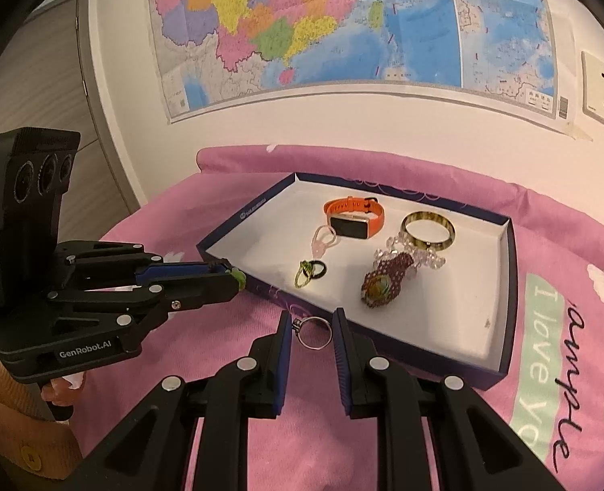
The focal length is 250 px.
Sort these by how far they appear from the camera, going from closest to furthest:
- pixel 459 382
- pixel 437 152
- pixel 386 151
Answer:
pixel 459 382 < pixel 437 152 < pixel 386 151

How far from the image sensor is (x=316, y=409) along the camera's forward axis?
13.6 centimetres

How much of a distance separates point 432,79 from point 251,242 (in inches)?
12.28

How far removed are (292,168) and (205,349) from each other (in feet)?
1.125

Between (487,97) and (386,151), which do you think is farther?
(386,151)

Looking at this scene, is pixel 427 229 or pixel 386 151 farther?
pixel 386 151

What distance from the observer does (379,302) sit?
18.4 centimetres

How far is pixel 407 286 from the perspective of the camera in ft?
0.652

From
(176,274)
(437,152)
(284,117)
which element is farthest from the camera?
(284,117)

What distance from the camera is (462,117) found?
238mm

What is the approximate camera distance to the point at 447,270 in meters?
0.201

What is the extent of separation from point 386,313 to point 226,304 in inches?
5.66

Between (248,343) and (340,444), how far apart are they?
0.347 feet

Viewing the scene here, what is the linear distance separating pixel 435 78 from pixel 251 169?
387 mm

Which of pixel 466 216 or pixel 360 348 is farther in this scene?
pixel 466 216

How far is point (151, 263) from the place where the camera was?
0.133 m

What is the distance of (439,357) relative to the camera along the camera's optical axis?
120 mm

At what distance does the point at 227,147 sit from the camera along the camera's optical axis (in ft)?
1.742

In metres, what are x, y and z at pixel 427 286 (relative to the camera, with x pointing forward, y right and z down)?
(0.194, 0.109, 0.035)

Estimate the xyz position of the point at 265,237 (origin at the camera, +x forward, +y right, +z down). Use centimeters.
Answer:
(28.7, -4.3, -0.9)

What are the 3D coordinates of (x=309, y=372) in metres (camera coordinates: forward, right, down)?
(0.158, 0.004, 0.089)

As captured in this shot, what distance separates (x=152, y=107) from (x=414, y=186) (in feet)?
2.869

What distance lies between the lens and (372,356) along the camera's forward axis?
0.273 feet
